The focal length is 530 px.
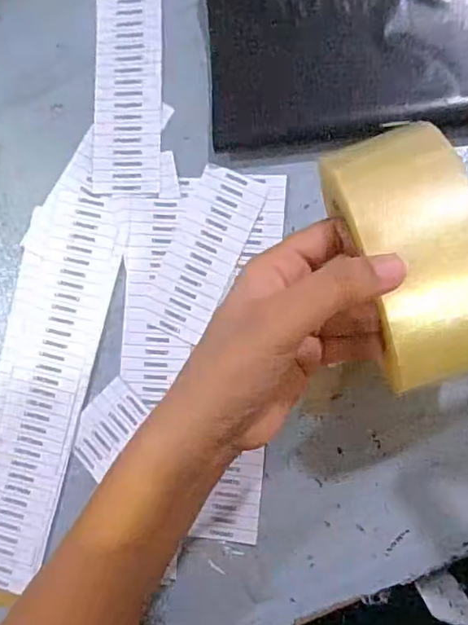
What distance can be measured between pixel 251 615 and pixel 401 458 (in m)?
0.133

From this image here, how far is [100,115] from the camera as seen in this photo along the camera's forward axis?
0.364 metres

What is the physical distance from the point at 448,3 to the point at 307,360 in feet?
0.767

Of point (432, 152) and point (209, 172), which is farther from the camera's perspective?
point (209, 172)

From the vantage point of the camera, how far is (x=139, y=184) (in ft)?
1.160

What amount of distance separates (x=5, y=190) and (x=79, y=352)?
119 millimetres

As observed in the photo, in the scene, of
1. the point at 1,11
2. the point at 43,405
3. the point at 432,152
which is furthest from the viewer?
the point at 1,11

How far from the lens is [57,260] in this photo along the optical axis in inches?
13.95

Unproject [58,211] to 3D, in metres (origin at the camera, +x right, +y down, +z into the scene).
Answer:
(-0.111, -0.063, 0.356)

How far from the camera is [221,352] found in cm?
20.5

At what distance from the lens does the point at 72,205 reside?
0.357 metres

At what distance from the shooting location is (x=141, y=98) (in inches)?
14.30

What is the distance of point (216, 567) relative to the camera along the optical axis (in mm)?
314

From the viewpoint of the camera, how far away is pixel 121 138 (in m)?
0.361

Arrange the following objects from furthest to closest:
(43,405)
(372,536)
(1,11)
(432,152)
(1,11) > (43,405) > (372,536) > (432,152)

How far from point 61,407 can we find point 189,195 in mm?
158

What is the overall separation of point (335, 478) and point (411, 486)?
0.046 metres

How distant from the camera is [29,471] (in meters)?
0.341

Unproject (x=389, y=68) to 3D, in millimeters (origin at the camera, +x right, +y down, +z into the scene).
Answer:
(95, -147, 324)

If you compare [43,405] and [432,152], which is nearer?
[432,152]

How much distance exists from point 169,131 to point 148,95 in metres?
0.028

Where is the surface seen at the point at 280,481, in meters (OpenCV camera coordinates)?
(0.029, 0.104, 0.314)

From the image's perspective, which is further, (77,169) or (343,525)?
(77,169)
